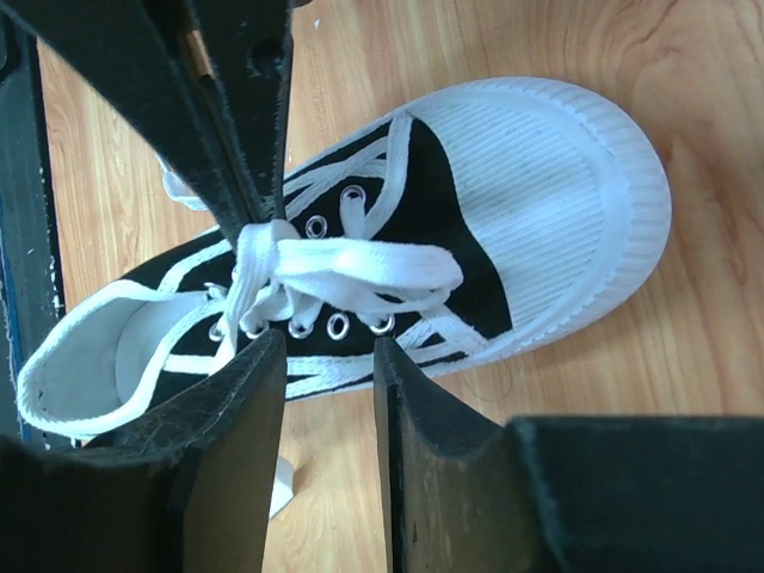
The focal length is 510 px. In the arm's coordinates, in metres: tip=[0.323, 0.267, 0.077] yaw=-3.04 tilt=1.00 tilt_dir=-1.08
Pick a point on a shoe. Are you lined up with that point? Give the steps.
Shoe: pixel (470, 233)
Spot straight below the gripper: (350, 341)
Offset right in the image: about 0.035 m
Offset up in the image: about 0.033 m
Image right, in the arm's axes = (cos(yaw), sin(yaw)) = (cos(-3.04), sin(-3.04)) = (-0.995, -0.101)
Image up, in the arm's axes = (-sin(yaw), cos(yaw)) = (0.101, -0.995)
Move = offset right * image right + offset up * image up = 0.035 * (-0.995, -0.101) + 0.033 * (0.101, -0.995) = (-0.031, -0.036) m
Goal = tip + move = (0.323, 0.267) + (-0.031, -0.036) = (0.292, 0.231) m
Distance to move = sqrt((-0.031)^2 + (-0.036)^2) = 0.048 m
Lined up (within 0.02 m)? 0.048 >= 0.02, so no
